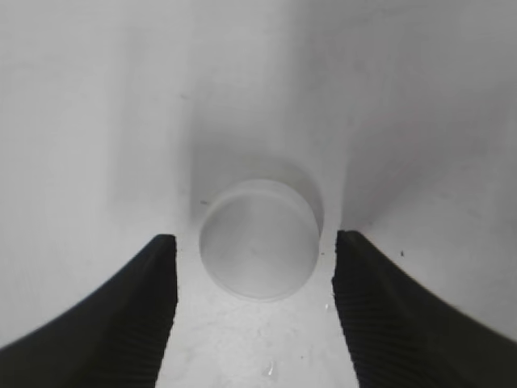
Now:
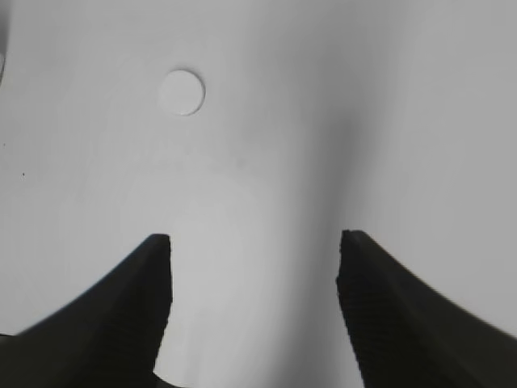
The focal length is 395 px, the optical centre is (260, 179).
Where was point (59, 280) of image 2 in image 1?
out of view
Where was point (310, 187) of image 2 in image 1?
out of view
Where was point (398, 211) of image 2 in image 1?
out of view
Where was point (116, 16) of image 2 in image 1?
[85, 19]
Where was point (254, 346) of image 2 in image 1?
out of view
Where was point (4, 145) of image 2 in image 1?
out of view
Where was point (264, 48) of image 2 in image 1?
out of view
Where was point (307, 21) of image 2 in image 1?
out of view
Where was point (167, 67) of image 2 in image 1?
[230, 157]
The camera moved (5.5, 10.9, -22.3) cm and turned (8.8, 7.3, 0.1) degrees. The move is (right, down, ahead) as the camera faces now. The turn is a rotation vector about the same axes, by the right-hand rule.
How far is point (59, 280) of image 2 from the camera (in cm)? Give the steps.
Match in image 1: out of view, so can't triangulate
Depth ~ 36.4 cm
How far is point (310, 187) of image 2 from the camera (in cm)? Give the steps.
Match in image 1: out of view, so can't triangulate
Depth ~ 35.9 cm
